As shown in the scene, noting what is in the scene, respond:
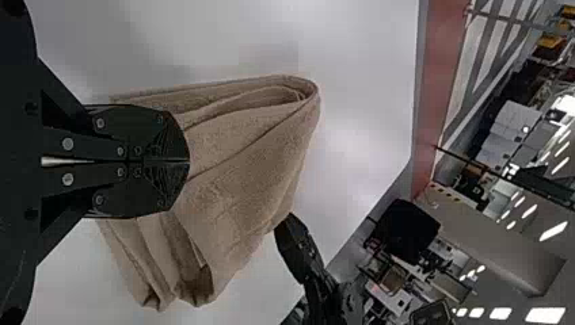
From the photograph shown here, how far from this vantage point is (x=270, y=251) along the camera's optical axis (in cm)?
48.8

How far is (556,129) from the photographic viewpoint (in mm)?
5935

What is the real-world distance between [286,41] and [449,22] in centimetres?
295.7

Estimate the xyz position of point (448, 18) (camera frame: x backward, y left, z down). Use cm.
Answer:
(-252.4, -139.2, -124.4)

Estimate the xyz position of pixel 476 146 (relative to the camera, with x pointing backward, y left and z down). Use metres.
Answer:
(-6.688, -4.336, -0.330)

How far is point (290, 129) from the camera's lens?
0.938 ft

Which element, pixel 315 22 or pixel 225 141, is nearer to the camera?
pixel 225 141

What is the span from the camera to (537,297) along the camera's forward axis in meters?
4.15

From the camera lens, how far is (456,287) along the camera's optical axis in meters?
4.57

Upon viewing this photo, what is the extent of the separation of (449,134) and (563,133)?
3.05m

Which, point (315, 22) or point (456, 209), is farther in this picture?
point (456, 209)

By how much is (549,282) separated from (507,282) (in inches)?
20.41

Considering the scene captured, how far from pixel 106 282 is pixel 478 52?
442.1 cm

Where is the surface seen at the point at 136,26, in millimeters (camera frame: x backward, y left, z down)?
(-182, 94, -84)

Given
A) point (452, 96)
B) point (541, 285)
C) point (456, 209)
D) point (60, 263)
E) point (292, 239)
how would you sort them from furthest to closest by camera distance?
point (456, 209), point (541, 285), point (452, 96), point (292, 239), point (60, 263)

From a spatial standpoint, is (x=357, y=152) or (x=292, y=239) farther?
(x=357, y=152)

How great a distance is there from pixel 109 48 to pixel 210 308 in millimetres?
389

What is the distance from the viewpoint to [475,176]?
6.62m

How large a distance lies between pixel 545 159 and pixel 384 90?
7554 mm

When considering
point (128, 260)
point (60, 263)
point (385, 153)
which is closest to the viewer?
point (60, 263)

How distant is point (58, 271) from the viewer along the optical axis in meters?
0.23

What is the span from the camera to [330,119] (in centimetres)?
40.9

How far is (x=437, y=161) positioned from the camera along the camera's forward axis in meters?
5.29
